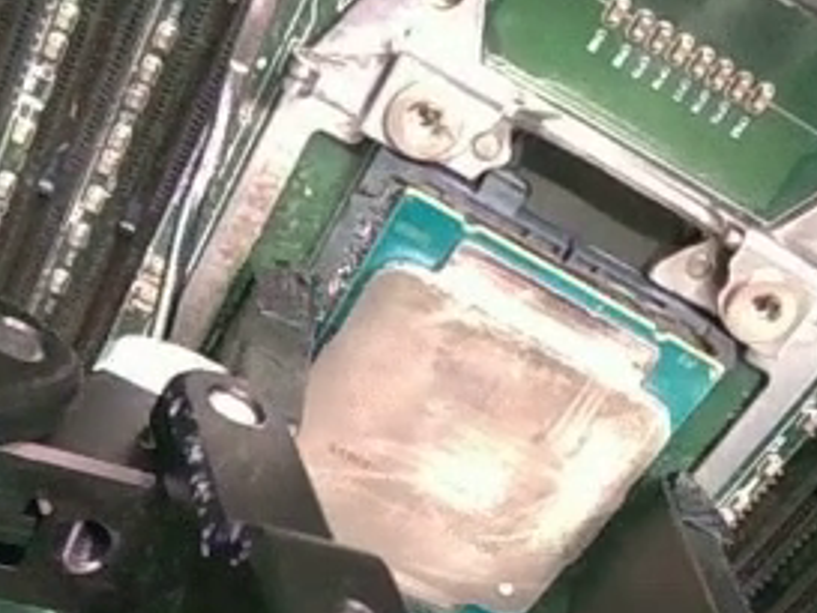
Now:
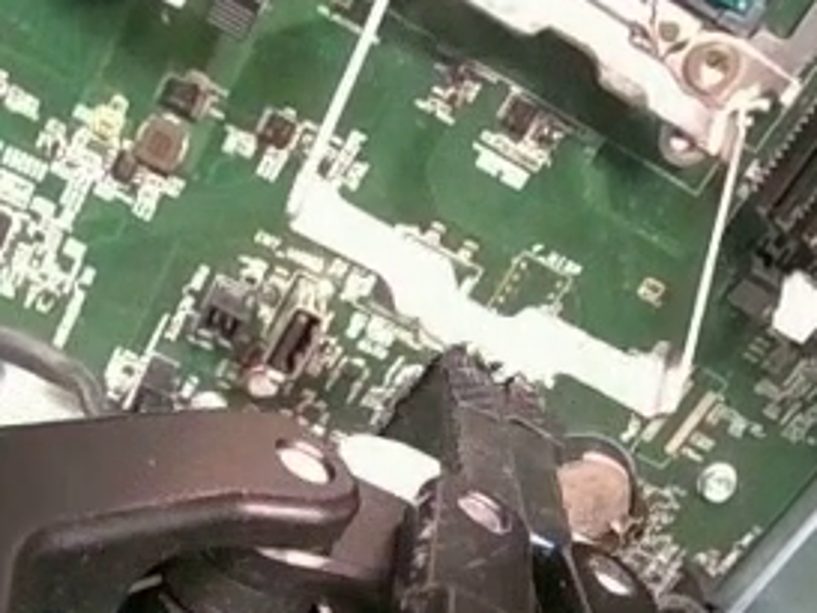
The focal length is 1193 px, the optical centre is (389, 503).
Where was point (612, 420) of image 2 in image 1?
out of view
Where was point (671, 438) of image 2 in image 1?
out of view
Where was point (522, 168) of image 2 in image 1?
out of view
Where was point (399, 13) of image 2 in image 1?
out of view
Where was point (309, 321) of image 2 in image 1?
out of view
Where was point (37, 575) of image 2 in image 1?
on the gripper
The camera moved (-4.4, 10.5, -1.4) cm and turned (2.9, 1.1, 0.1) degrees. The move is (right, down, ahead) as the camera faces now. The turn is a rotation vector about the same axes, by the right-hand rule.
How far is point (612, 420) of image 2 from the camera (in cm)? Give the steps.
Match in image 1: out of view, so can't triangulate
Estimated depth ~ 22.9 cm
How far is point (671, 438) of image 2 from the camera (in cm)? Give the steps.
Match in image 1: out of view, so can't triangulate
Estimated depth ~ 23.1 cm
